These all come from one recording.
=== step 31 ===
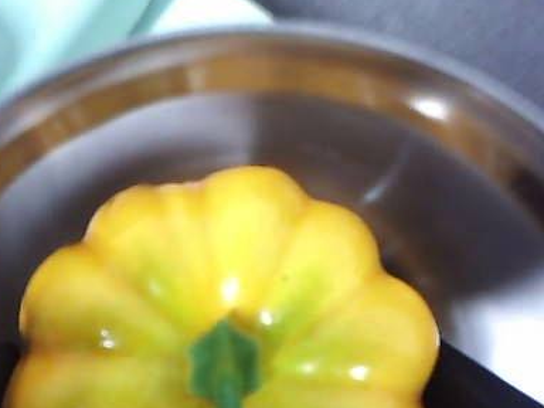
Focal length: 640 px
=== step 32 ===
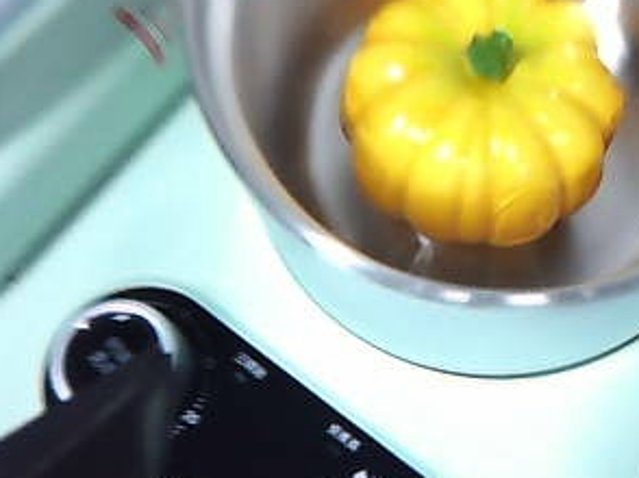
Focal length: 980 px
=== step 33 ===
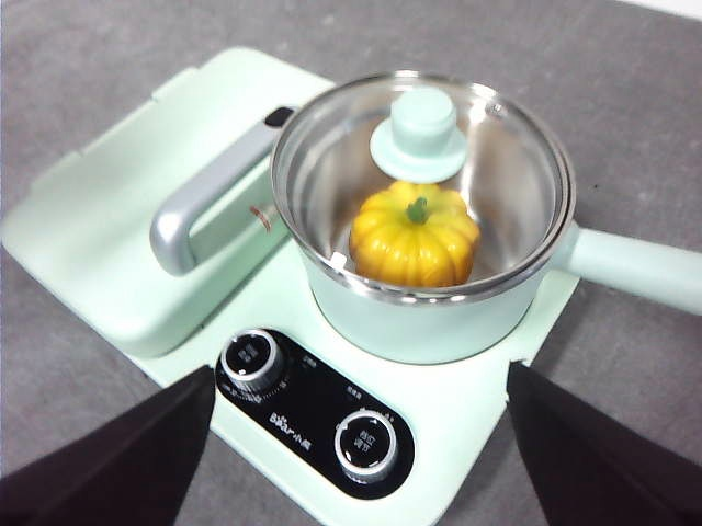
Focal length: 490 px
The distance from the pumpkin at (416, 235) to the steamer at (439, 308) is 69 mm.
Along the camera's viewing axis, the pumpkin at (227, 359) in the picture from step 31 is 87 mm out.
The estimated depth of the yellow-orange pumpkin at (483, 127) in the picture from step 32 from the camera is 252 mm.
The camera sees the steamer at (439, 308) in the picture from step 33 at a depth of 233 mm.
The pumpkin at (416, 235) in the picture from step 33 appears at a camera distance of 290 mm.
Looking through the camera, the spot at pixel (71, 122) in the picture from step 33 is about 535 mm away.
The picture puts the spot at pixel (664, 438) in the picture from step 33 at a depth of 320 mm.
